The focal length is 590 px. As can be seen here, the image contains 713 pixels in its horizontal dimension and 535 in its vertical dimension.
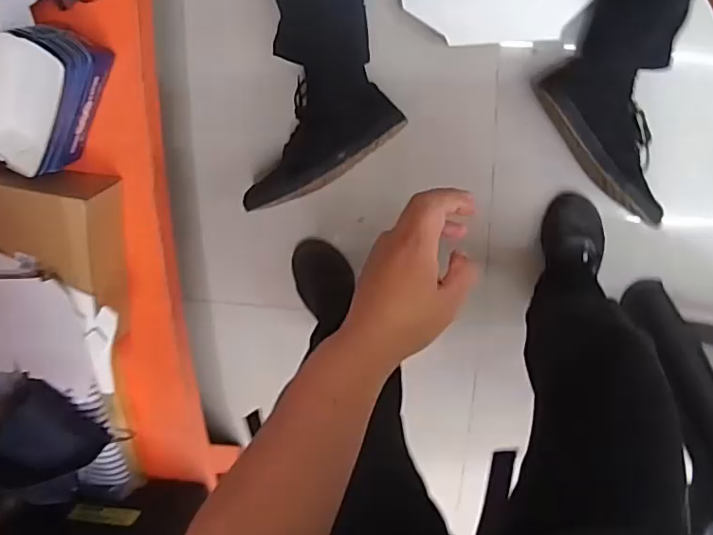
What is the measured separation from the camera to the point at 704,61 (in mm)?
769

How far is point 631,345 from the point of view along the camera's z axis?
1.855 feet

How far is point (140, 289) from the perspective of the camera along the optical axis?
90.1 centimetres

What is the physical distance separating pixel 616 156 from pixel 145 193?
0.700 meters

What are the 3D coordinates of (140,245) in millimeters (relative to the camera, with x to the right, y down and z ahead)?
(-332, -30, 862)

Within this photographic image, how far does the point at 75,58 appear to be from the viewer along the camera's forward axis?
0.653 meters

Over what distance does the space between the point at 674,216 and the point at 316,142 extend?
0.595 metres

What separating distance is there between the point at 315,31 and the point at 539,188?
44.6cm

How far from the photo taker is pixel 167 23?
904mm

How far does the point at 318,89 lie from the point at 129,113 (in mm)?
283

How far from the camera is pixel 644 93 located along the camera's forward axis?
79.0 centimetres

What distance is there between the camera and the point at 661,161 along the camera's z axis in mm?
825

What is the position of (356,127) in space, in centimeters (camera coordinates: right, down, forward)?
(0.1, -20.9, 86.2)

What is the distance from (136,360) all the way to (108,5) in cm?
58.7

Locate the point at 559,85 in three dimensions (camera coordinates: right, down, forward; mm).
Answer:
(296, -261, 787)

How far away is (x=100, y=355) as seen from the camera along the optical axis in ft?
2.720

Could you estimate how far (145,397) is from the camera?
3.254ft
